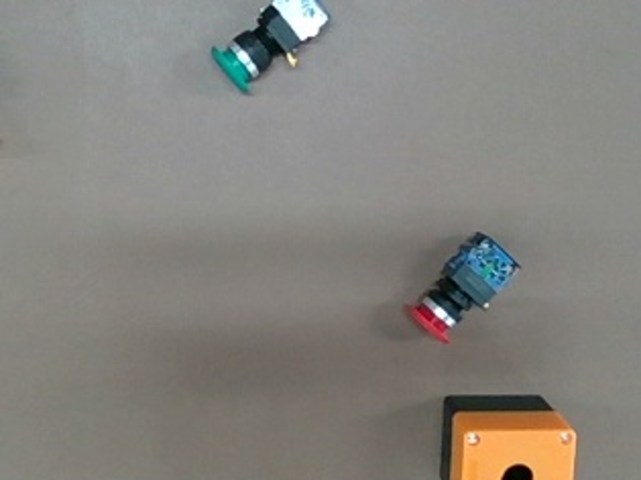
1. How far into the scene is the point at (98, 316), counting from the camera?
Approximately 574 millimeters.
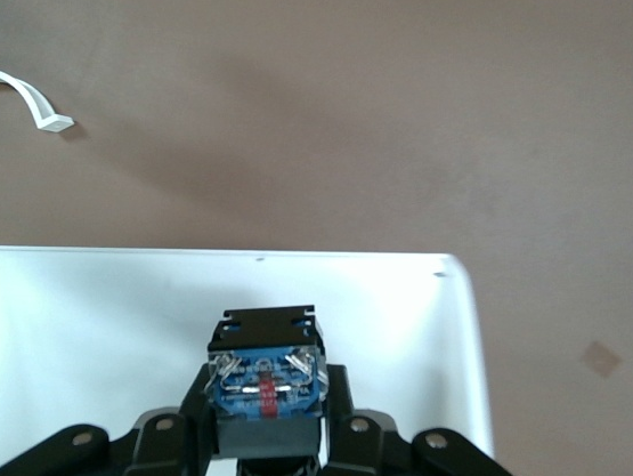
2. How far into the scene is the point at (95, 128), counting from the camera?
Approximately 454 millimeters.
